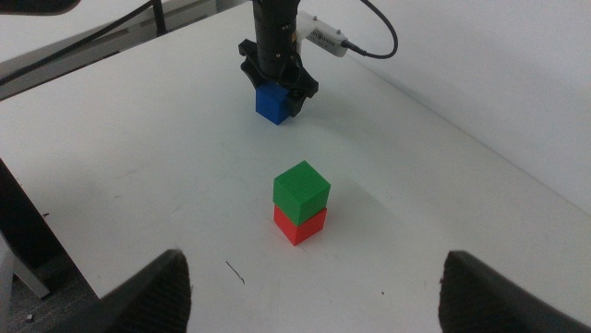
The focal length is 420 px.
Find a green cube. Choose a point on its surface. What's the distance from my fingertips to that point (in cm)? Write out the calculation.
Where the fingertips would meet: pixel (318, 277), depth ≈ 11.9 cm
Green cube: pixel (300, 186), depth ≈ 49.7 cm
Forward = object depth - fingertip depth = 49.7 - 11.9 = 37.8 cm
Right of the fingertips ≈ -0.1 cm
Down from the fingertips ≈ -0.7 cm
Straight-line distance = √(forward² + right² + down²) = √(37.8² + (-0.1)² + (-0.7)²) = 37.8 cm
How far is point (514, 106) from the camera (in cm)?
65.1
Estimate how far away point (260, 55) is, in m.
0.598
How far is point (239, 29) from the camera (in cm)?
83.6
